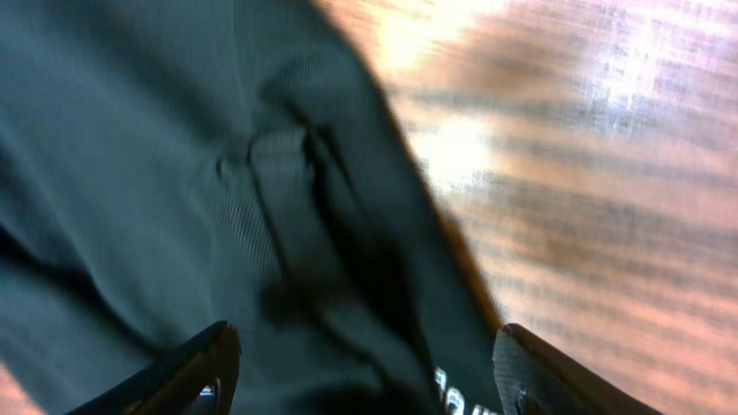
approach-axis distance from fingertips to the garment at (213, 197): 53 mm
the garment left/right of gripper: left
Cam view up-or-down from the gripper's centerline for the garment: up
